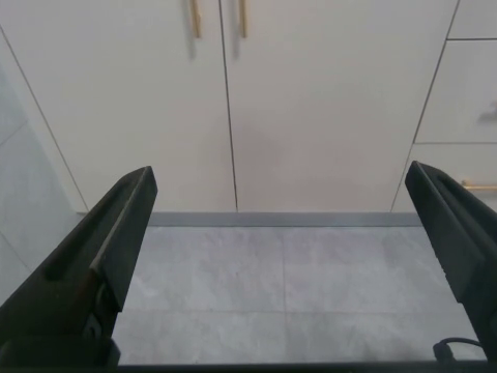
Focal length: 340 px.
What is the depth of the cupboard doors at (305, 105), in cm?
71.4
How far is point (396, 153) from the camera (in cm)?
78.2
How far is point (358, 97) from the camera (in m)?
0.691
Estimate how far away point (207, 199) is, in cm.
88.4
